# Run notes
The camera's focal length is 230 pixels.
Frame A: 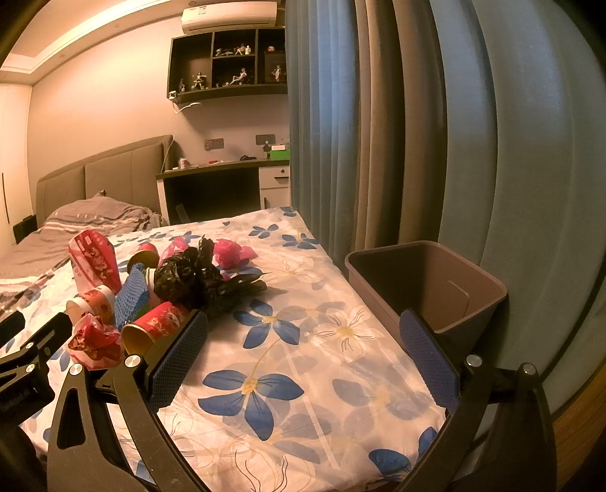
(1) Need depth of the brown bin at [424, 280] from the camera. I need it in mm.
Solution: 483
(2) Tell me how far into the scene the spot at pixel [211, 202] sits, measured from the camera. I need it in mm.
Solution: 1753
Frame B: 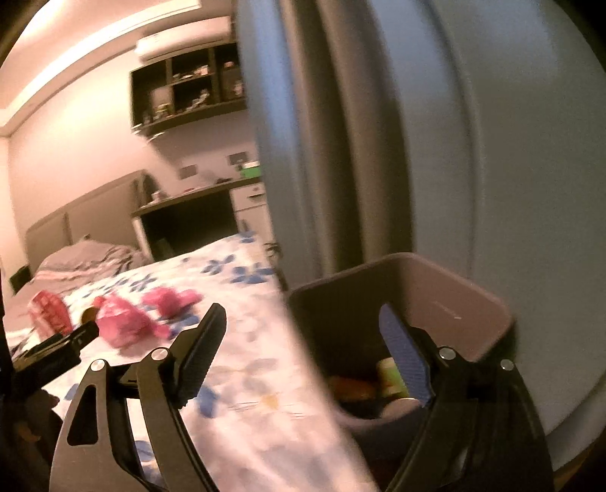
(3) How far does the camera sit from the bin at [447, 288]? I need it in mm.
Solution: 291
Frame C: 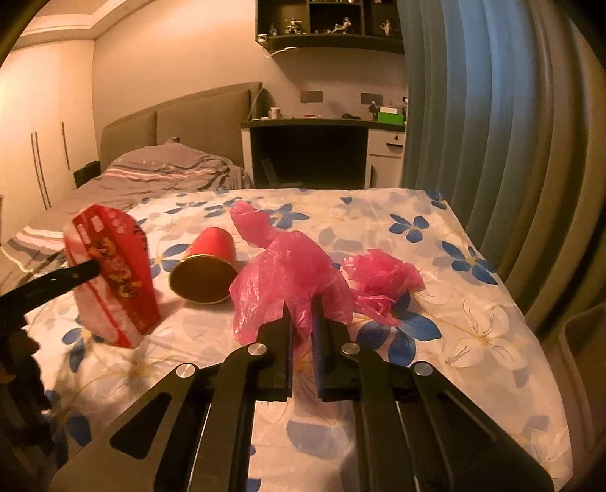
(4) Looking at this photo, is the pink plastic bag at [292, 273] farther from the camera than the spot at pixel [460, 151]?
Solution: No
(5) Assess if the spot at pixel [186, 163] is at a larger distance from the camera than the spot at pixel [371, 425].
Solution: Yes
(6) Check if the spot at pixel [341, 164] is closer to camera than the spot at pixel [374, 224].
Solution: No
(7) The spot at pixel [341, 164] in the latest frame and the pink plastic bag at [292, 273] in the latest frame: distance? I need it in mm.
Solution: 1403
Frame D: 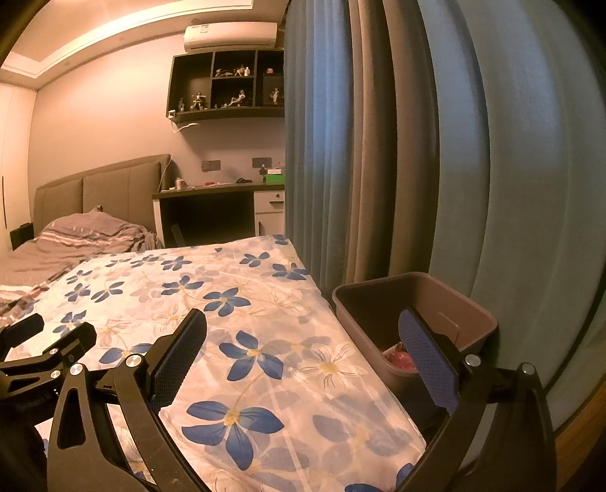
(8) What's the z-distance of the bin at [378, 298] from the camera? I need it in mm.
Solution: 452
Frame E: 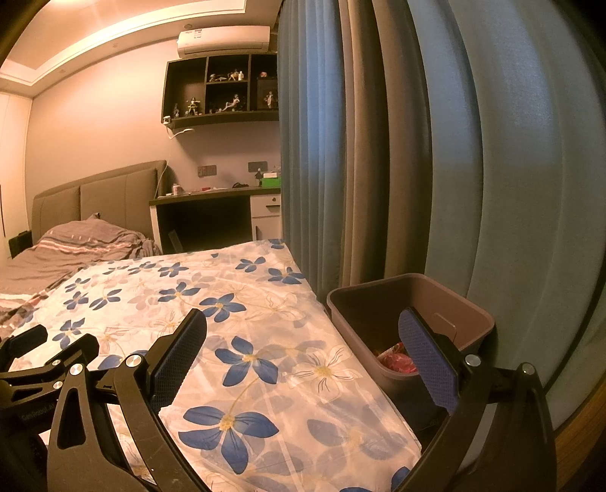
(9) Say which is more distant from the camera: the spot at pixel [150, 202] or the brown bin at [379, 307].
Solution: spot at pixel [150, 202]
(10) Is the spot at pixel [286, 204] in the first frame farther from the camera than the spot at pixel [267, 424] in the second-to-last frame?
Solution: Yes
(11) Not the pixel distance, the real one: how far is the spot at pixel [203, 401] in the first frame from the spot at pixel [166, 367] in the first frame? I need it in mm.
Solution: 181
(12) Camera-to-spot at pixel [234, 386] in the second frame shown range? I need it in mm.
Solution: 226
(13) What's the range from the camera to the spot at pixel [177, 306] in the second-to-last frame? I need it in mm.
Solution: 411
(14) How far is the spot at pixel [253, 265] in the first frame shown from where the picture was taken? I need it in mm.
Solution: 478
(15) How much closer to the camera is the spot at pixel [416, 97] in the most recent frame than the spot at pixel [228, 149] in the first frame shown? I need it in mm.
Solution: 1535
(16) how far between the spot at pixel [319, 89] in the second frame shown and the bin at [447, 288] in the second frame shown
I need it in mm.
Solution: 374
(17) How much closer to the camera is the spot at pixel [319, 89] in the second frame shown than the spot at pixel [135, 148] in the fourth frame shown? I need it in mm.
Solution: 1302
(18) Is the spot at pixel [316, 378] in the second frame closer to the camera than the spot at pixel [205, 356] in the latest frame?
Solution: Yes
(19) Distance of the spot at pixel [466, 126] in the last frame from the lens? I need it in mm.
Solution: 284
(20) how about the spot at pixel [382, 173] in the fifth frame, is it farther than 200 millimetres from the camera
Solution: Yes
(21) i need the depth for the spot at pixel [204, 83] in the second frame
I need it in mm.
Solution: 1439
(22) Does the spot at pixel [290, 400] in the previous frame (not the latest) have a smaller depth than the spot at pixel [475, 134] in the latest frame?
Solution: Yes
